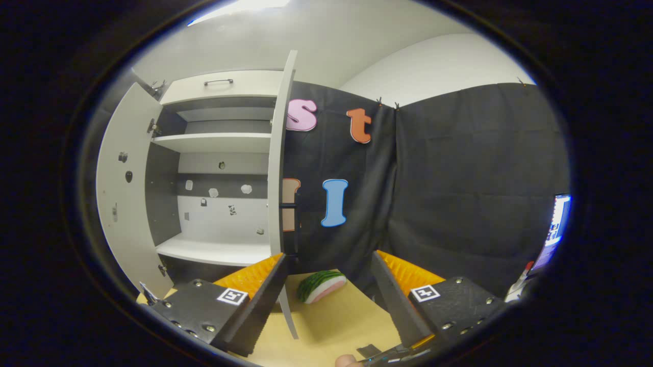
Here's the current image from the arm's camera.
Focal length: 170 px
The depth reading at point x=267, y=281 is 0.094 metres.
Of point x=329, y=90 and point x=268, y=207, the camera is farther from point x=329, y=90.
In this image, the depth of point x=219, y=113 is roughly 0.430 metres.
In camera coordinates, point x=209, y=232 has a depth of 0.519 metres.
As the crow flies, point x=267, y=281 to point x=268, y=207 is 0.117 metres.
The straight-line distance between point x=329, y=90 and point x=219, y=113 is 0.597 metres.
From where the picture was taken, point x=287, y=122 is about 0.658 metres away.
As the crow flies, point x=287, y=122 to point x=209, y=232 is 0.638 metres.
